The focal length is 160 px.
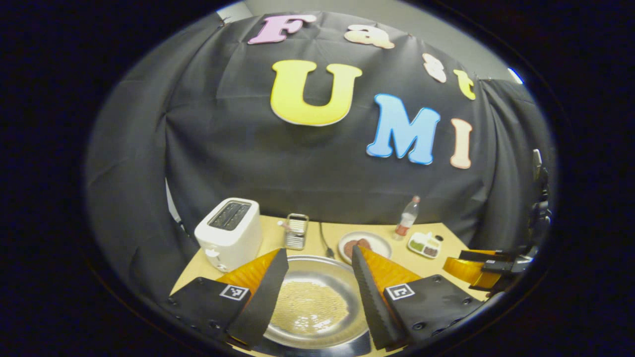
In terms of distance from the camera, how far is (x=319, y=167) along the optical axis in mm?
612

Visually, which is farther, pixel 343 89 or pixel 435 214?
pixel 435 214

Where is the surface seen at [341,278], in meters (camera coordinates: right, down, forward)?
(0.060, 0.286, 0.330)

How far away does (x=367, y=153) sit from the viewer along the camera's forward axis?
600 mm

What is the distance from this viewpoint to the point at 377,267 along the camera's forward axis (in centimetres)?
9.7

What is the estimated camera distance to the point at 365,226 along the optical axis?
687 millimetres

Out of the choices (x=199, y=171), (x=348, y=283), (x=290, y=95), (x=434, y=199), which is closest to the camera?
(x=348, y=283)

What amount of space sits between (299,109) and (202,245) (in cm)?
56.9

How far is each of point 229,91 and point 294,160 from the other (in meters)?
0.43

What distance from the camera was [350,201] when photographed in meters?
0.68

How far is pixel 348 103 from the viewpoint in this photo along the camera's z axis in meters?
0.52

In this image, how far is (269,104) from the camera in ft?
1.64

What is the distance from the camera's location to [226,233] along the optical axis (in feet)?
1.05

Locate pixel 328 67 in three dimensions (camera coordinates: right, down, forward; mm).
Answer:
(42, -484, 457)

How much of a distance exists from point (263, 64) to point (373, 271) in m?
0.72

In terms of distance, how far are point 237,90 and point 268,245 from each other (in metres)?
0.67

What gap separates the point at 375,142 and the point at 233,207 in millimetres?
583

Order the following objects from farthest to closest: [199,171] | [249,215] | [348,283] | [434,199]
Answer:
1. [434,199]
2. [199,171]
3. [249,215]
4. [348,283]

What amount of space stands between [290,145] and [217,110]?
1.181 ft

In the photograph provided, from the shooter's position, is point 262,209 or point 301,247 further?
point 262,209

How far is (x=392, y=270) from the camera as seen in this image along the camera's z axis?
8.7cm

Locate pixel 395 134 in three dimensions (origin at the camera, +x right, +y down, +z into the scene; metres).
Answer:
(0.321, -0.215, 0.574)

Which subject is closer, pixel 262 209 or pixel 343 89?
pixel 343 89
